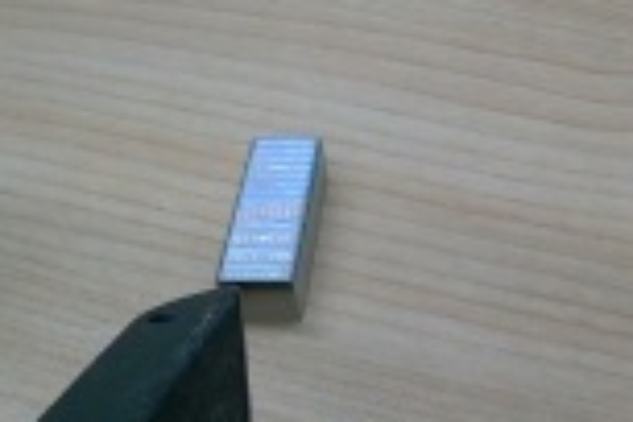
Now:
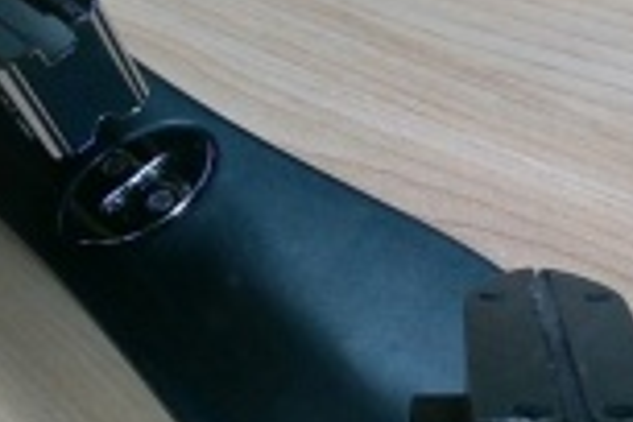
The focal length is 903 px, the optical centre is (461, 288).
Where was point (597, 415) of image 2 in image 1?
on the gripper
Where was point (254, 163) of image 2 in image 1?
out of view
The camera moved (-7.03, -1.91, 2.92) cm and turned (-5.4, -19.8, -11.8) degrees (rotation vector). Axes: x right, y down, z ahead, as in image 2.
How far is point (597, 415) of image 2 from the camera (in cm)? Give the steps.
In image 1: it moves with the camera, so can't triangulate
Depth: about 6.1 cm
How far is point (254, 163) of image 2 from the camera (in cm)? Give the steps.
In image 1: out of view, so can't triangulate
Depth: about 15.0 cm
